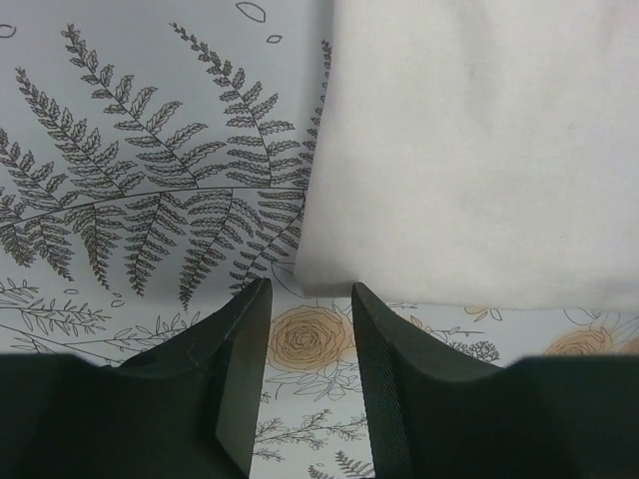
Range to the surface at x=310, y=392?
19.4 centimeters
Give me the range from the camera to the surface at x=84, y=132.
12.0 centimeters
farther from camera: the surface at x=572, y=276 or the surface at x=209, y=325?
The surface at x=572, y=276
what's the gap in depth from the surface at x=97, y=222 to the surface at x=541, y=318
5.4 centimeters
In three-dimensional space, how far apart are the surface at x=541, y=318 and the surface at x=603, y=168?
7.7 centimeters
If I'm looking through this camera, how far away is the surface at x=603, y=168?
15.0 centimeters
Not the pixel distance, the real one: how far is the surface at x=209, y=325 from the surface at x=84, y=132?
7.4 centimeters
